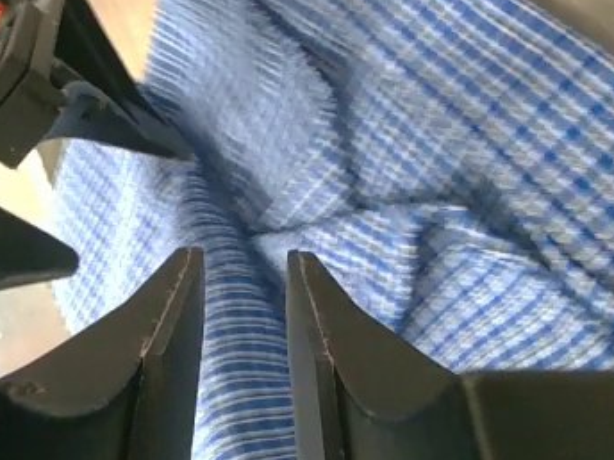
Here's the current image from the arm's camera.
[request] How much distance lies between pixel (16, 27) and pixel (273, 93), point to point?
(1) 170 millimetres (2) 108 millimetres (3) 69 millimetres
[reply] 2
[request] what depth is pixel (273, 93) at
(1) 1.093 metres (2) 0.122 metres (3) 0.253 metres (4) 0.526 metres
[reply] 3
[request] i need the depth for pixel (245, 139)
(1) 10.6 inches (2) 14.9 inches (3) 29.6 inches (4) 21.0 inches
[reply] 1
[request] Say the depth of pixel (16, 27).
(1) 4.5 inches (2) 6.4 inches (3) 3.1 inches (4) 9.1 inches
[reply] 2
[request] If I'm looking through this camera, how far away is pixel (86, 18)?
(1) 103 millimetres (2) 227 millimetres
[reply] 2
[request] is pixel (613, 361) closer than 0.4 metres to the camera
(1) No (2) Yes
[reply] 2
